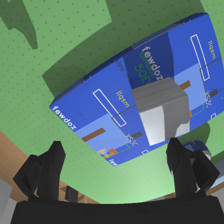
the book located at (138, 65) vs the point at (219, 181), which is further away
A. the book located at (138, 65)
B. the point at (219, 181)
B
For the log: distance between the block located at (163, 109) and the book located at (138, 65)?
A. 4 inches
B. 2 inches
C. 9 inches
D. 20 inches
B
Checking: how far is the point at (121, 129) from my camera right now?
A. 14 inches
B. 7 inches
B
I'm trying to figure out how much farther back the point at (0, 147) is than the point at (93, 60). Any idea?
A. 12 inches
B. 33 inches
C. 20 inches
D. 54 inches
D
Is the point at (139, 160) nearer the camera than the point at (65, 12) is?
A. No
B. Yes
A
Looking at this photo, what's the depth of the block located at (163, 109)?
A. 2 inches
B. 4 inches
B
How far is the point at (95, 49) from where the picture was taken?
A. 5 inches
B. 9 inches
A
